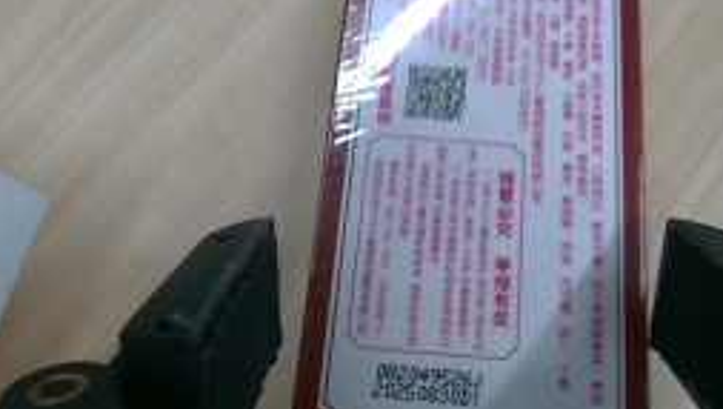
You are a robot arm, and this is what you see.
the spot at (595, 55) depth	11.3 centimetres.
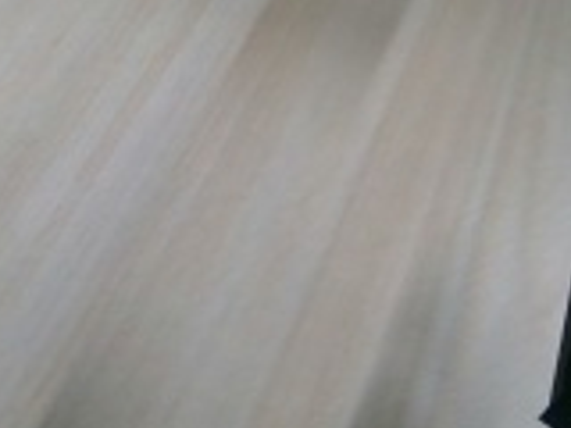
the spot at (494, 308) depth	13.8 centimetres.
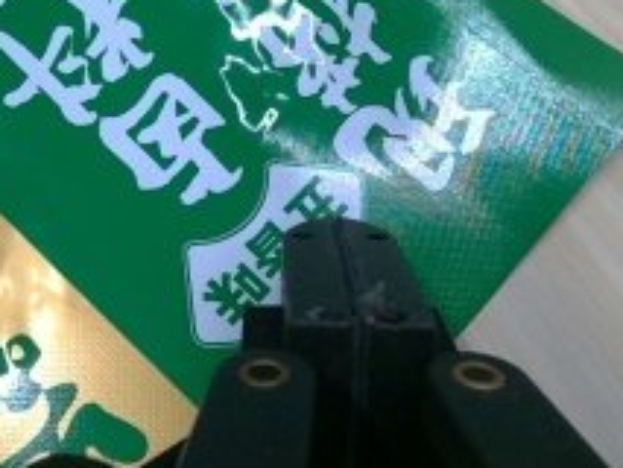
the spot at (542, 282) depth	12.2 centimetres.
